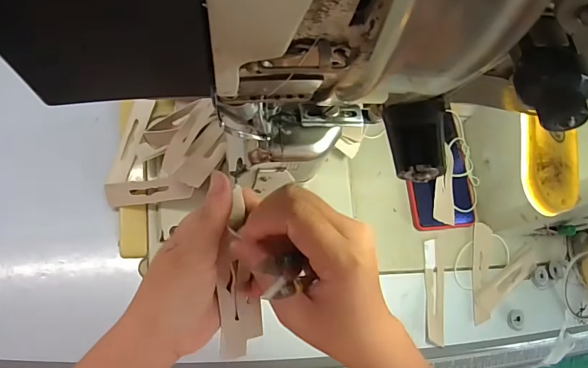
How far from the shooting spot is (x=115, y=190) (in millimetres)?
432

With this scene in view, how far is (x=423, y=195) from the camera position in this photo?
0.459 m

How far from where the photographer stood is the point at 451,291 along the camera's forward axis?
444 mm

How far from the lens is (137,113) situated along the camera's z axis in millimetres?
453

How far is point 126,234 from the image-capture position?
420mm

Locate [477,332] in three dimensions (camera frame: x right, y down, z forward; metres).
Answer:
(0.210, 0.148, 0.432)

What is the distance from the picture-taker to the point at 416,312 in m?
0.439

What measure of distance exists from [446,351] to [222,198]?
31.7 centimetres

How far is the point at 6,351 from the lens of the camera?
0.360 metres

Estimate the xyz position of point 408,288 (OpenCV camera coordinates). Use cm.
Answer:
(12.6, 10.5, 45.0)

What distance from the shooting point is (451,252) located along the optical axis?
17.97 inches

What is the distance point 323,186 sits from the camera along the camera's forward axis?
45.3 cm

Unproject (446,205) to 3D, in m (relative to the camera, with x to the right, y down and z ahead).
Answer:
(0.168, 0.017, 0.458)
